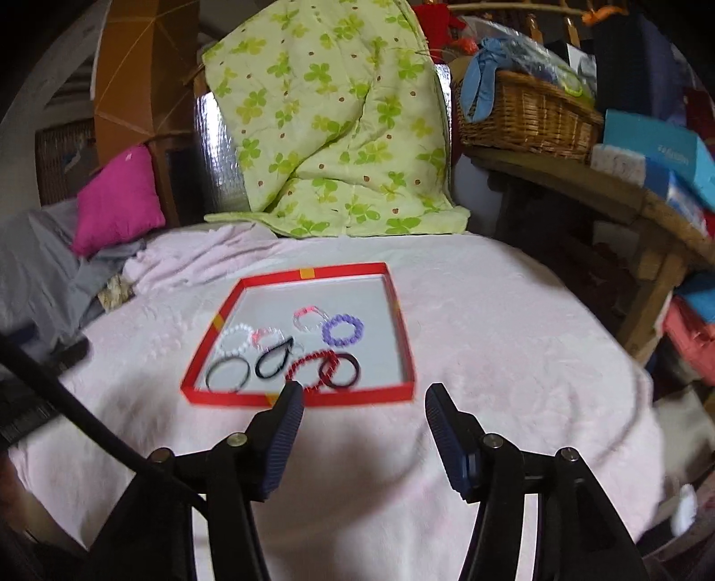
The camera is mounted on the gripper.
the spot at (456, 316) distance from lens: 15.4 in
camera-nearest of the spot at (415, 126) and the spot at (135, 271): the spot at (135, 271)
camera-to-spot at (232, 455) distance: 2.6 in
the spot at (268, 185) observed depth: 32.9 in
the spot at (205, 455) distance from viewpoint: 2.7 in
